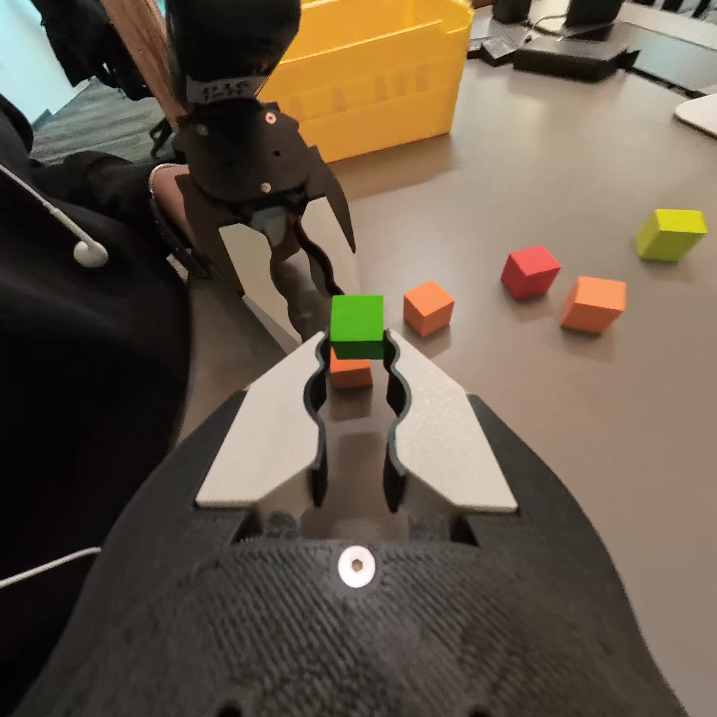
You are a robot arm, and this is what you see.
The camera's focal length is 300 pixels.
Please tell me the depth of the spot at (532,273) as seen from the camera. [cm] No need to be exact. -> Close to 21 cm.
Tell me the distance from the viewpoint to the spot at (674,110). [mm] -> The camera is 333 mm from the spot at (674,110).
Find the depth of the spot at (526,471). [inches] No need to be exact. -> 3 in from the camera.
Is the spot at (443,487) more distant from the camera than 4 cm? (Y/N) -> Y
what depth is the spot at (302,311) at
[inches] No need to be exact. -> Looks like 10 in.
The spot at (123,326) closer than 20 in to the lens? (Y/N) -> Y
